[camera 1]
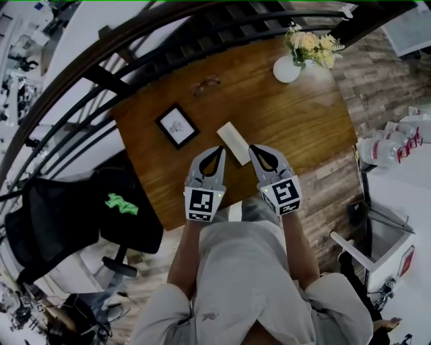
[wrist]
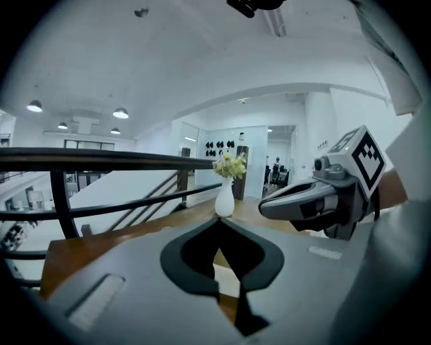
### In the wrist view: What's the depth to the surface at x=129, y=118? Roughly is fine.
Roughly 12 feet.

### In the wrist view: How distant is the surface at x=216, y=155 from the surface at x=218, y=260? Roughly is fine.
Roughly 13 feet.

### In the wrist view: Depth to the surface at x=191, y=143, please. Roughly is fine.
Roughly 13 feet.

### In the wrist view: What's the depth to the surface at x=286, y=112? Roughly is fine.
Roughly 8 feet.

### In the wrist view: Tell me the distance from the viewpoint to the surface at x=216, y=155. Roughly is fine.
Roughly 13 feet.

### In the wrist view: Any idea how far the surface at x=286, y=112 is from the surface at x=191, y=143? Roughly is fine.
Roughly 12 feet.

